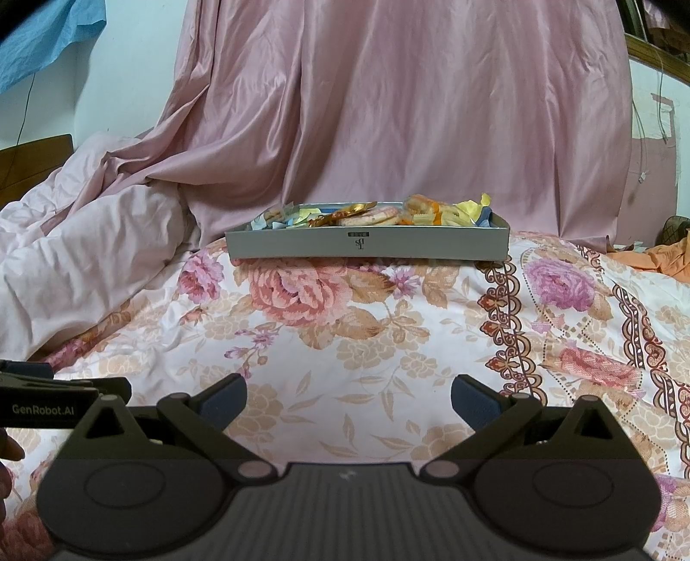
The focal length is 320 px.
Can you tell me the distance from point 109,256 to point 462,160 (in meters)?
0.653

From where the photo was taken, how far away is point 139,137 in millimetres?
791

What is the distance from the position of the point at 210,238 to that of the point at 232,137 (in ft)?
0.625

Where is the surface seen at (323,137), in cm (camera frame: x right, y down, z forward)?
(-5.5, -34.8, 62.7)

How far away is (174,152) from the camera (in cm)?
58.5

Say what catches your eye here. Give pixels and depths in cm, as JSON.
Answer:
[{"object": "shallow grey box", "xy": [367, 244], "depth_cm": 34.3}, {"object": "floral bedspread", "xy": [345, 337], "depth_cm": 34.0}, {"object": "pink satin sheet", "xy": [388, 121], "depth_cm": 59.1}]

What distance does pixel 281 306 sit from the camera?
402mm

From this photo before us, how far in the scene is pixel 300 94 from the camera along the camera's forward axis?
526 mm

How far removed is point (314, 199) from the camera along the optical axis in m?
0.671

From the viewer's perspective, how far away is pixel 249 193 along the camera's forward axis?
1.915 ft

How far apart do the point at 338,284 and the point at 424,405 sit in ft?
0.623

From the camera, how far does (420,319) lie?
349mm

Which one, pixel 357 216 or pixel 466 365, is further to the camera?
pixel 357 216

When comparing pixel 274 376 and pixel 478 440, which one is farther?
pixel 274 376

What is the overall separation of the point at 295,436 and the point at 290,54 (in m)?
0.685

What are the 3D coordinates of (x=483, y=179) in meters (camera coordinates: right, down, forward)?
(0.281, -0.249, 0.593)

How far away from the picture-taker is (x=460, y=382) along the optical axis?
0.127 meters

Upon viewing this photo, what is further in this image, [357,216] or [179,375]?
[357,216]
